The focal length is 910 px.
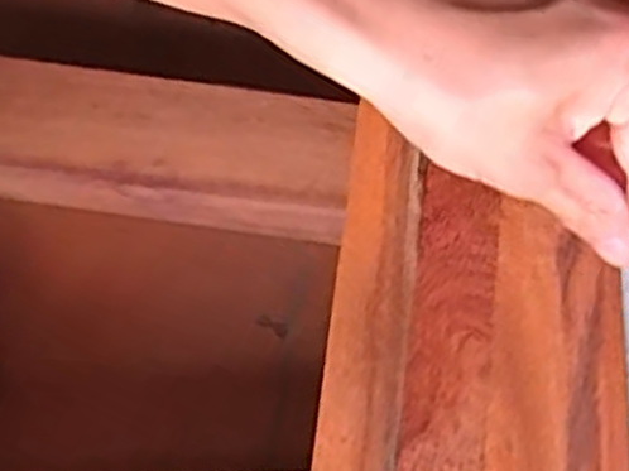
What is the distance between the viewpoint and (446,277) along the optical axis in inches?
13.64

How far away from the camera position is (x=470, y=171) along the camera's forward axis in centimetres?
29.2

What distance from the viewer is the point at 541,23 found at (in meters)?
0.271

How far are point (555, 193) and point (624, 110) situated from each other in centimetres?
3.6

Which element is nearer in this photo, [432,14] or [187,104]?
[432,14]

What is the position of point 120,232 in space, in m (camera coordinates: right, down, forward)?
(-0.095, -0.002, 0.474)

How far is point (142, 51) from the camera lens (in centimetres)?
50.2

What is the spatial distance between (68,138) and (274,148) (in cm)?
9.5

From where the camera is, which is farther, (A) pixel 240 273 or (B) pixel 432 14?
(A) pixel 240 273

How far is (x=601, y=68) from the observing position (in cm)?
26.9

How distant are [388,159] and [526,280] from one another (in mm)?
72

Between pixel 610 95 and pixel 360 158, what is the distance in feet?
0.372

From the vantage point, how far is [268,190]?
1.379ft

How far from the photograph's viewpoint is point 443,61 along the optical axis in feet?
0.885

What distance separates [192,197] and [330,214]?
0.215ft

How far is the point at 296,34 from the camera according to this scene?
28.1 cm

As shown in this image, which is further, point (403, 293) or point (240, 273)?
point (240, 273)

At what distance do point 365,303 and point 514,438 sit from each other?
0.074 metres

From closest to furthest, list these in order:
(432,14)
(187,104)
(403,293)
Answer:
(432,14)
(403,293)
(187,104)

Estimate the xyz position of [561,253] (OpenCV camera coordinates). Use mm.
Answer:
(96, 7, 345)

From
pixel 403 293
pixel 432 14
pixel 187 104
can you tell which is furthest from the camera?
pixel 187 104

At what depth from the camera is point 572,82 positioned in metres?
0.271

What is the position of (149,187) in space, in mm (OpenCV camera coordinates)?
(-74, -23, 431)
